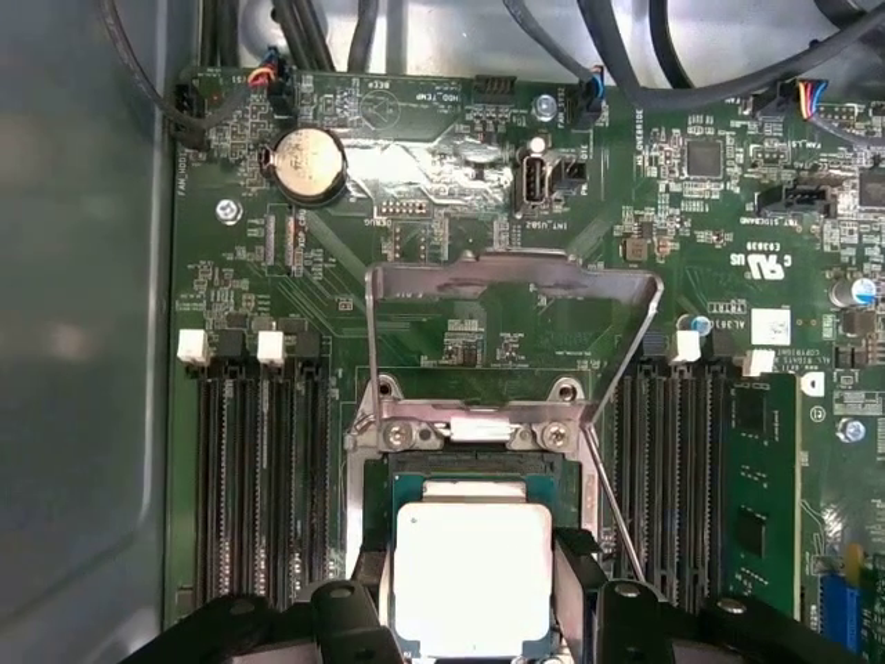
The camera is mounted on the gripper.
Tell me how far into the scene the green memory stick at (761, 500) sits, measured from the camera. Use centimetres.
It's about 15.1 cm away.
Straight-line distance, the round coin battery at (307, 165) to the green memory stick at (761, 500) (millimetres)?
About 160 mm, straight-line.
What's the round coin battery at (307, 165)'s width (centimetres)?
2.2 cm
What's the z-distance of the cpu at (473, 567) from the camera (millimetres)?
About 150 mm.
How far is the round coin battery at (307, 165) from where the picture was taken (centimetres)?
That's 16.0 cm.
